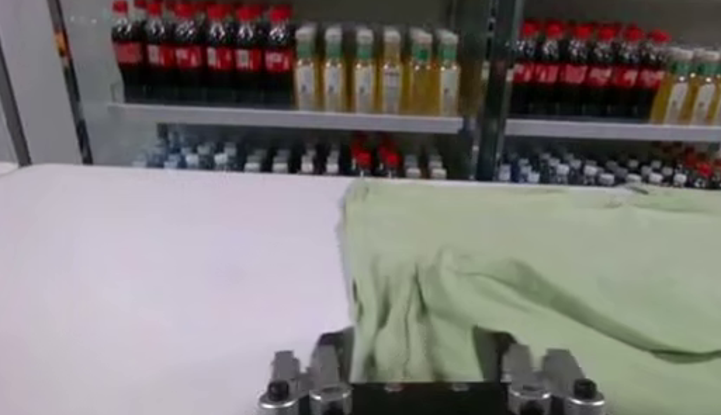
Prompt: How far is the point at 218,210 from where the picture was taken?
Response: 0.430 meters, roughly.

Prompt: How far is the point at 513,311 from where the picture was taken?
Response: 0.293 meters, roughly.

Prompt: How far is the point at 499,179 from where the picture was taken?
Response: 1.178 meters, roughly.

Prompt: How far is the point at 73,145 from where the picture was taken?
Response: 1.843 meters, roughly.

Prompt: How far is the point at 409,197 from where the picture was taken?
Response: 0.464 meters, roughly.

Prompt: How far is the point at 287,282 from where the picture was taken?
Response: 0.324 meters, roughly.

